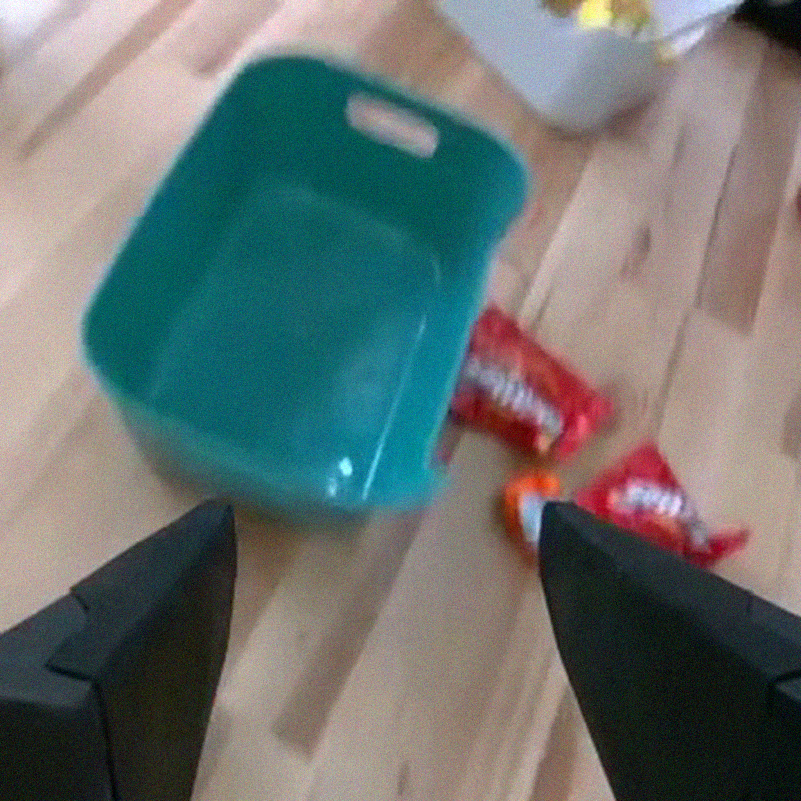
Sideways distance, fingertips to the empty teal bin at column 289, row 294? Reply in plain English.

With respect to the gripper tips, the lateral displacement of the empty teal bin at column 289, row 294 is 3.1 cm to the left.

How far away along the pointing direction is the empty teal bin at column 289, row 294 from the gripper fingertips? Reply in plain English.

Depth-wise, along the approach, the empty teal bin at column 289, row 294 lies in front of the fingers by 27.5 cm.

